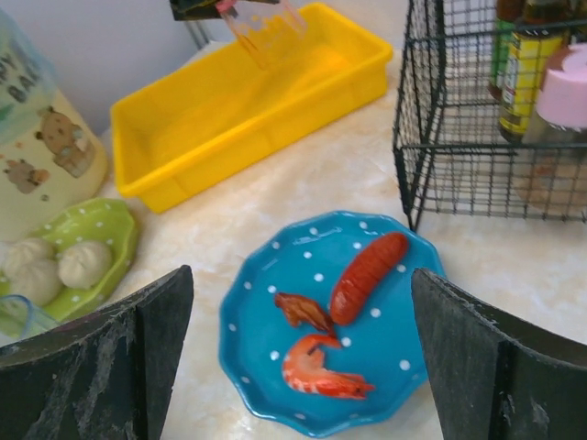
Side offset from my fingertips to the plate at (x=296, y=265)? -> 1.0 cm left
How should I move, left or right, to get my gripper in line with the red sausage at (x=372, y=263)? -> right
distance from fingertips to the shrimp at (x=307, y=378)? -> 17.6 cm
